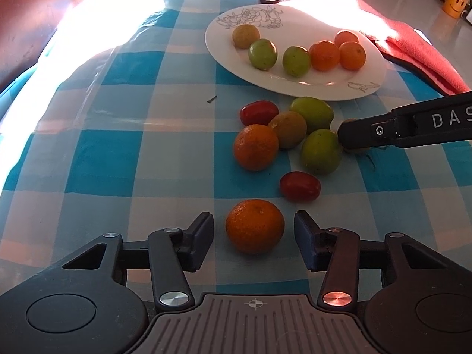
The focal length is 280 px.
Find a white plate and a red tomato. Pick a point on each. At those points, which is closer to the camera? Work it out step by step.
White plate: pixel (288, 26), depth ≈ 33.6 cm
Red tomato: pixel (298, 186), depth ≈ 18.2 cm
Compare the depths: 18.2 < 33.6
Answer: red tomato
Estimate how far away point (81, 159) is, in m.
0.186
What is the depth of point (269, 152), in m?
0.188
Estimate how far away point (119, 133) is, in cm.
20.5
